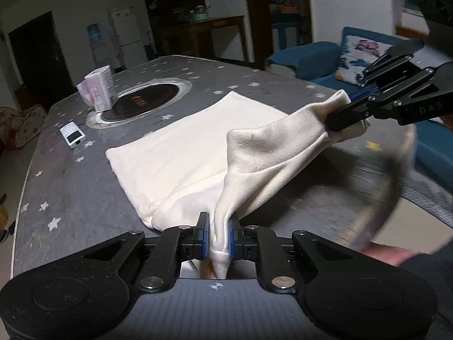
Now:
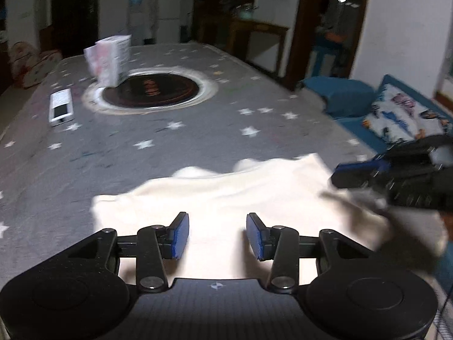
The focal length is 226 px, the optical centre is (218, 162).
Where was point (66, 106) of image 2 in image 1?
[78, 131]
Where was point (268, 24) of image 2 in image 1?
[223, 18]
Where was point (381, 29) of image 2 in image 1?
out of view
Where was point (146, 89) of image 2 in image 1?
[136, 102]
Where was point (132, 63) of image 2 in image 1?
[117, 88]
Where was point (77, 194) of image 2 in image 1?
[110, 178]
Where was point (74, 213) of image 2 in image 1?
[112, 188]
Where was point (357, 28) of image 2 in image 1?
out of view
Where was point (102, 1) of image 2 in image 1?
[64, 47]
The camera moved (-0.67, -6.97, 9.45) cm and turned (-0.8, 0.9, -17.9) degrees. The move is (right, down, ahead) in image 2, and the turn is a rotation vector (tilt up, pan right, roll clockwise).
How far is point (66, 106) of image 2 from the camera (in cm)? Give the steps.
Match in image 1: (78, 131)
Lens distortion: too large to triangulate
Depth by eye ≈ 36.3 cm
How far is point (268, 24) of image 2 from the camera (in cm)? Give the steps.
Match in image 1: (223, 18)
Lens distortion: too large to triangulate
Depth by eye ≈ 206.9 cm
